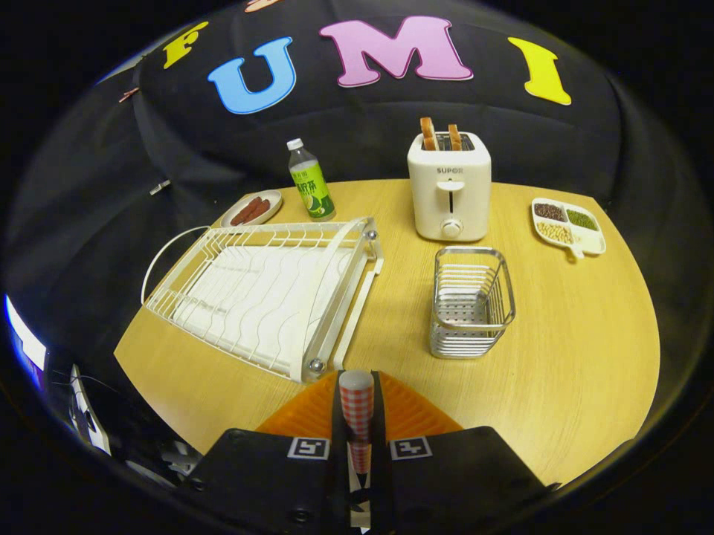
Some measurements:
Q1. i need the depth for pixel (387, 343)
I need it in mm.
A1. 275 mm

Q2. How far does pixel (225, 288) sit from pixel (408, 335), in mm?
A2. 350 mm

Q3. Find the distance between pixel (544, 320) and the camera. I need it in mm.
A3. 231 mm

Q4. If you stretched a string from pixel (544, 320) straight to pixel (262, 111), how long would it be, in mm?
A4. 875 mm

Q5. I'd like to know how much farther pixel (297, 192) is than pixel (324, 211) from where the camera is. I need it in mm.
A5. 179 mm

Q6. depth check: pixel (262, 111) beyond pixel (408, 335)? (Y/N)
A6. Y

